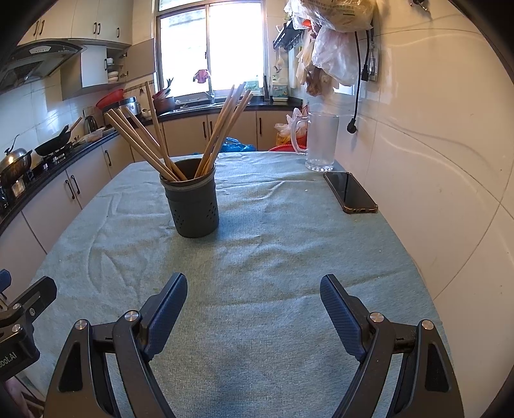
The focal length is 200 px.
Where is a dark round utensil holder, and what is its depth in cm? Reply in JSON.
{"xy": [192, 205], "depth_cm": 26.0}
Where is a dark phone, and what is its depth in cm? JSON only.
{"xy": [349, 192], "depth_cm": 38.5}
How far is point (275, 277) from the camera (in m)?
0.239
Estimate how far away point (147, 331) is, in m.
0.064
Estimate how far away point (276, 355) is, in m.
0.160
